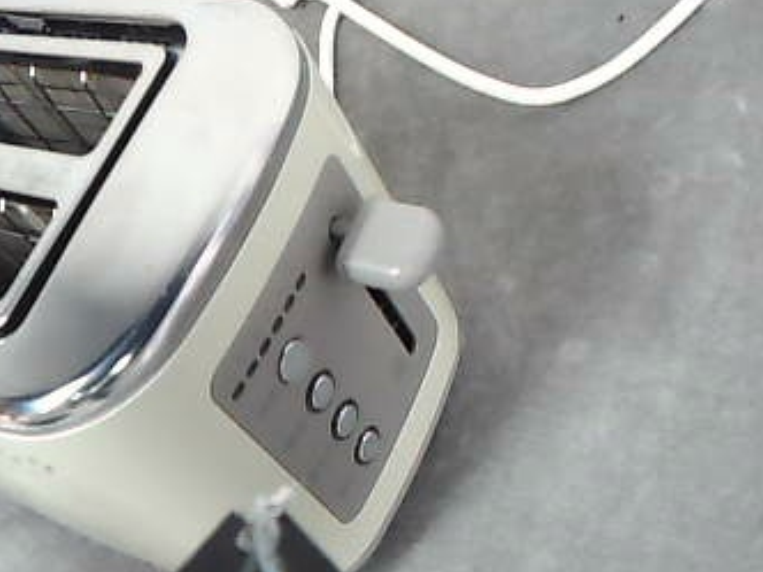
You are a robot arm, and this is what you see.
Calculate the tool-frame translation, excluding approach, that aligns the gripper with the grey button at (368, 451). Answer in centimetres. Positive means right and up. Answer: 3.5, -9.5
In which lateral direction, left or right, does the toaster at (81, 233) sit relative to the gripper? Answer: left
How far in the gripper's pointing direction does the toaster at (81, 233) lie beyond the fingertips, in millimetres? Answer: 165
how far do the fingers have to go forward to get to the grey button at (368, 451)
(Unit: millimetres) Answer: 204
